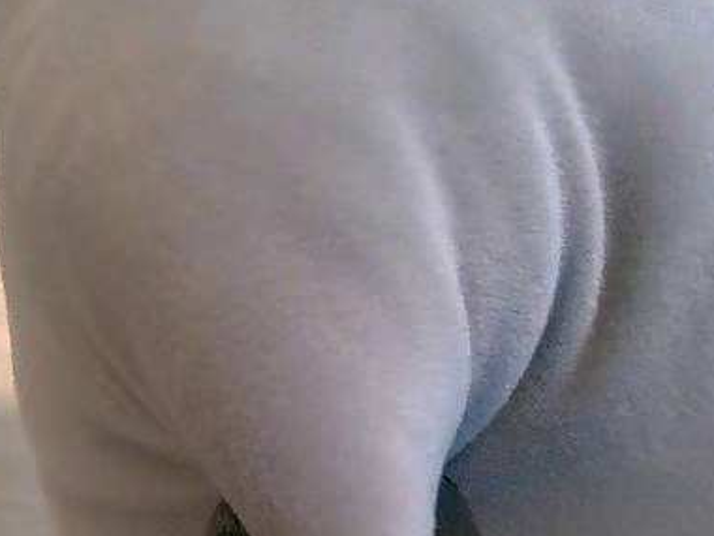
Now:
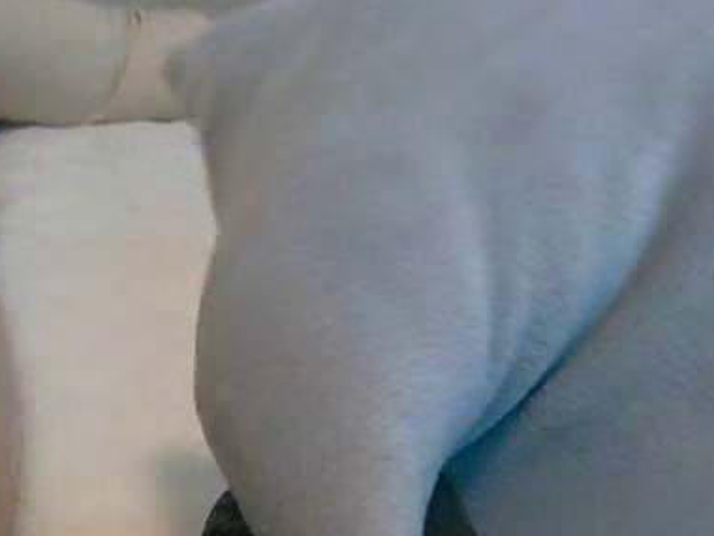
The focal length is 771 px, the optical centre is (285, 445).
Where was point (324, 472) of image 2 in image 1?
moved
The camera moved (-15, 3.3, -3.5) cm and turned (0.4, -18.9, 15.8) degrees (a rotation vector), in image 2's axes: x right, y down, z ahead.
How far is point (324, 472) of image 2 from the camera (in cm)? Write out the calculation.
Same point in image 1: it moved, so can't triangulate
Depth ~ 6.7 cm
